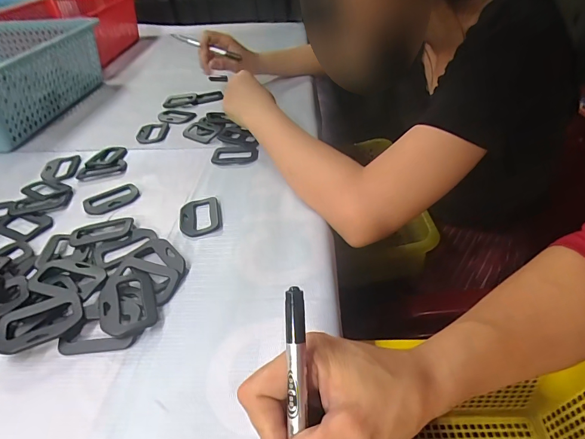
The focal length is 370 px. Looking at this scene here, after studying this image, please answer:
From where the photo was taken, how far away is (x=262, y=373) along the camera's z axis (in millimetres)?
190

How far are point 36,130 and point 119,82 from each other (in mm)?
220

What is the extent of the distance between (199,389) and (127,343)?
0.245 feet

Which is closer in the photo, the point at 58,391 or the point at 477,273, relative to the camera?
the point at 58,391

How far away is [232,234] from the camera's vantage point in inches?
15.06

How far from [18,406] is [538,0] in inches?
23.50

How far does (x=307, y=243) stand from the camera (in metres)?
0.366

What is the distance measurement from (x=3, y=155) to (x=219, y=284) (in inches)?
17.38

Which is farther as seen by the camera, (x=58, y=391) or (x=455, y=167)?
(x=455, y=167)

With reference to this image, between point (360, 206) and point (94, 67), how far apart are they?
0.649 m

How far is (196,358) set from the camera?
0.277m

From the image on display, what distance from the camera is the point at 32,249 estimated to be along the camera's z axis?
15.25 inches

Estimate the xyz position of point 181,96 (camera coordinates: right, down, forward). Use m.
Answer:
(-0.198, -0.220, 0.664)

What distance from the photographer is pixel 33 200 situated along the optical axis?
447 millimetres

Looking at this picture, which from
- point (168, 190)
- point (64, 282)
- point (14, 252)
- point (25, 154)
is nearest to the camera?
point (64, 282)

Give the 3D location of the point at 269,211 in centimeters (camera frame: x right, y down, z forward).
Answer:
(-2.6, -0.9, 40.8)

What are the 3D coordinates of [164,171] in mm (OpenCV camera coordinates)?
(-171, -64, 496)

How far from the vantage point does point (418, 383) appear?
7.57 inches

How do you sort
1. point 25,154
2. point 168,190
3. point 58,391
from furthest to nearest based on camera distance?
point 25,154
point 168,190
point 58,391

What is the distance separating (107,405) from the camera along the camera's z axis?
10.04 inches

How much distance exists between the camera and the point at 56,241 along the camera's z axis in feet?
1.277

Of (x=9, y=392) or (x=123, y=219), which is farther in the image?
(x=123, y=219)

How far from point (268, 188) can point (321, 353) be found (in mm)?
277
